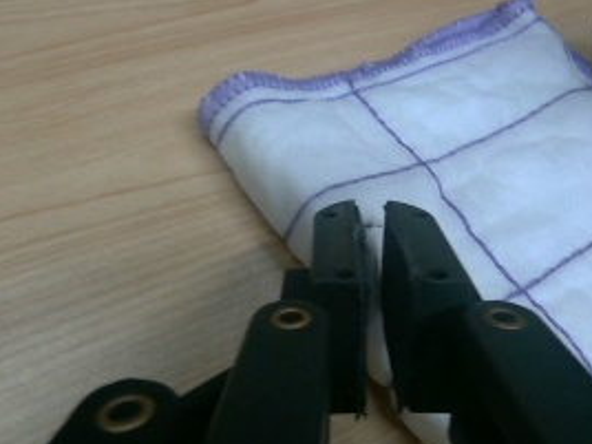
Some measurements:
What's the camera depth reading for the spot at pixel (69, 255)? I need it in mm.

roughly 115 mm

What's the depth of the spot at pixel (120, 312) in this frame? I need it in mm.

roughly 110 mm

Is the spot at pixel (204, 312) out past 82 mm from the camera? (yes/no)

yes

Kindly provide the distance between the spot at pixel (69, 255) and the spot at pixel (476, 38). I need it in mm.

roughly 154 mm

What's the camera's distance to the spot at pixel (398, 440)? I need it in mm.

roughly 104 mm

